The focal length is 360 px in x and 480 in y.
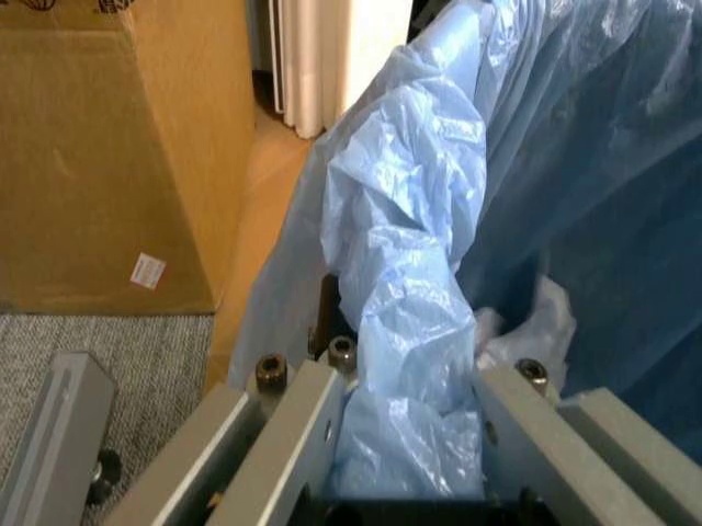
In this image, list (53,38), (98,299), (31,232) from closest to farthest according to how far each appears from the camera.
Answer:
(53,38) → (31,232) → (98,299)

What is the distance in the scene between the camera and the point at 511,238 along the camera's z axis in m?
0.22

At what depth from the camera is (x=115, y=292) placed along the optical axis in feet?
1.38

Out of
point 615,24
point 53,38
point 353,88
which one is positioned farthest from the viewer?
point 353,88

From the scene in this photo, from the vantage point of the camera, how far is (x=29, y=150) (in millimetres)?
296

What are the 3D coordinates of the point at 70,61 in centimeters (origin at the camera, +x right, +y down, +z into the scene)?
(-20.2, -11.0, 25.6)

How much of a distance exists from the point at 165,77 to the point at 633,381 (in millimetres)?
382

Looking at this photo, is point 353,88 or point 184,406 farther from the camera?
point 353,88

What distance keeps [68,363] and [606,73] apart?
0.44 meters

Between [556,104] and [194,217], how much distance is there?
0.33 metres

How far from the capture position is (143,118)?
288mm

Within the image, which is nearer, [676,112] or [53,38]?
[676,112]

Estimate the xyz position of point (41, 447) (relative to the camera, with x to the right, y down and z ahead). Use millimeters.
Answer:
(-261, 118, 299)

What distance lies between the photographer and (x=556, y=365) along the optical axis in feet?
0.75

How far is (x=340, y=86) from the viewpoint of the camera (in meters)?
0.55

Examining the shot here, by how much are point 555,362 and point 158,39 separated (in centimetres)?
34.9

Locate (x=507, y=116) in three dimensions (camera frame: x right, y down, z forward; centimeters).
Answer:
(7.6, -5.3, 16.8)

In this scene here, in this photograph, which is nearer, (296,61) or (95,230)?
(95,230)

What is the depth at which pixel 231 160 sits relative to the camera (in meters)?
0.49

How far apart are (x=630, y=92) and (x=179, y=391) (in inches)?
18.10

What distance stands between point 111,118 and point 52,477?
232 mm

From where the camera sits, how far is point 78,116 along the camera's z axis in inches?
11.11

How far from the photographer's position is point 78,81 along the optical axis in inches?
10.45
